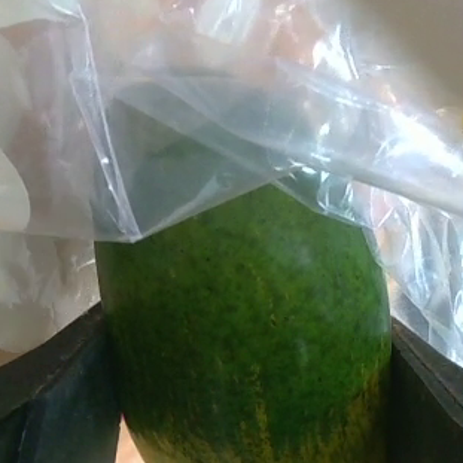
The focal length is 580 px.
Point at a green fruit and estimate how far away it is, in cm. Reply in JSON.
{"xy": [249, 310], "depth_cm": 9.9}
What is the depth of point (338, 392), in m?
0.105
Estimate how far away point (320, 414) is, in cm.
10.3
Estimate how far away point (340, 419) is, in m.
0.106
